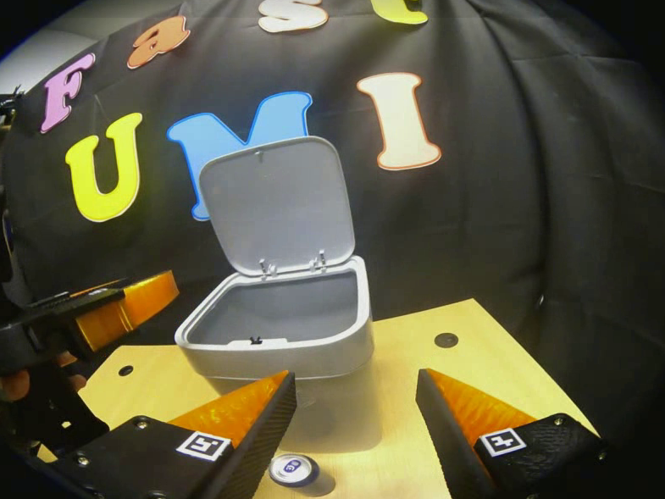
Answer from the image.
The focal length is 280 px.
Relative to the camera, point (280,215) sits at a depth of 36.0 cm.
From the look of it, the garbage bin at pixel (283,331) is 42.2 cm from the camera.
The range from the camera to point (567,197) is 49.3 cm.
Seen from the camera, point (446,235) lies at a depth of 65.9 cm.
Measured point to point, the garbage bin at pixel (283,331) and point (284,80) are 61.1 cm apart.
Looking through the camera, point (363,392) is about 23.7 cm away.
The straight-line distance between point (363,392) and point (446,235) is 54.0 cm.
